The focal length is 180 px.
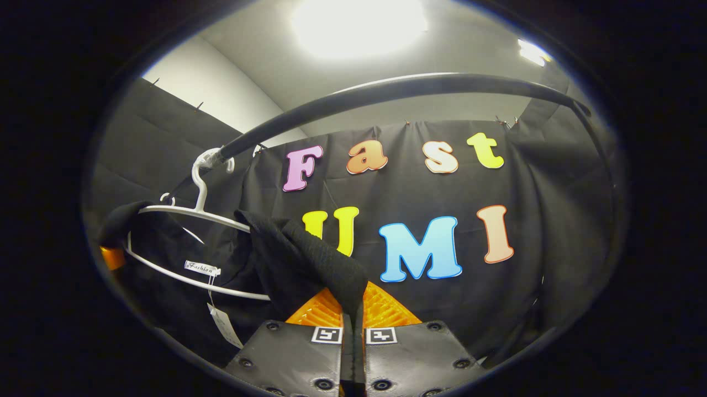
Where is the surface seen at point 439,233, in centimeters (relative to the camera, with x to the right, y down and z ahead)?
(35.3, 14.5, 66.7)

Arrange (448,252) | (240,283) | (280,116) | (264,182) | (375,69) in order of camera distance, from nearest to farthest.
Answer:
(280,116)
(240,283)
(448,252)
(264,182)
(375,69)

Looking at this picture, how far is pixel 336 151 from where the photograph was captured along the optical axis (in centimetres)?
98.9

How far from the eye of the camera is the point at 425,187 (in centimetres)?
76.6

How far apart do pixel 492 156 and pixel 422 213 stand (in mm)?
567

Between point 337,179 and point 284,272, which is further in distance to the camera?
point 337,179

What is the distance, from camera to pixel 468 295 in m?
0.524

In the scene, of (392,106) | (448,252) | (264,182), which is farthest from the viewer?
(392,106)

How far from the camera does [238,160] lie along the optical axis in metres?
1.039

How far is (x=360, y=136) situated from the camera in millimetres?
1002

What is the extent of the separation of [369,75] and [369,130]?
112.4cm

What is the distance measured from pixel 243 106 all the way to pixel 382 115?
1.735m

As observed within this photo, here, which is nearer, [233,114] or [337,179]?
[337,179]

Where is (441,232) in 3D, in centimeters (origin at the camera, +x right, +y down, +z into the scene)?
(36.1, 14.2, 66.6)

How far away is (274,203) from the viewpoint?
92.1 centimetres

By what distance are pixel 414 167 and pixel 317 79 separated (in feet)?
5.477

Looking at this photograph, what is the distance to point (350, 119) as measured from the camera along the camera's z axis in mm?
2096

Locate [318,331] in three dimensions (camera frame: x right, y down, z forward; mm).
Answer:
(-17, 68, 60)

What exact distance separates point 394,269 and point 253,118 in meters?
2.215

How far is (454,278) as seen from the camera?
1.886ft

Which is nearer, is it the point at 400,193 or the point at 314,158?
the point at 400,193

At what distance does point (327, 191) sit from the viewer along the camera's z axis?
34.84 inches

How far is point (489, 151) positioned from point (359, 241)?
886 mm
